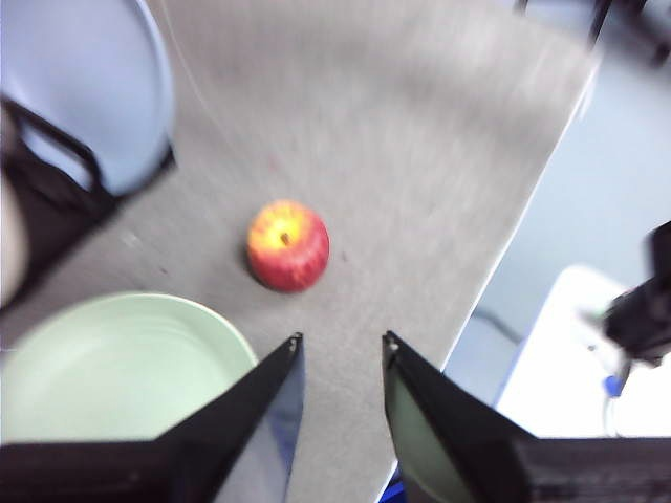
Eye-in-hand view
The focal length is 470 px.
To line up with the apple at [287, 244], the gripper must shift left.
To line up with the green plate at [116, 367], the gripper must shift left.
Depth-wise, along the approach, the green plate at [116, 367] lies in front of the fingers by 202 mm.
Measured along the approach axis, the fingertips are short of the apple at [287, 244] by 245 mm.
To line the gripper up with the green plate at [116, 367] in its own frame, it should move 176 mm to the left and 142 mm down.
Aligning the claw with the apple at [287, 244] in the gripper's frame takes 45 mm to the left and 56 mm down.
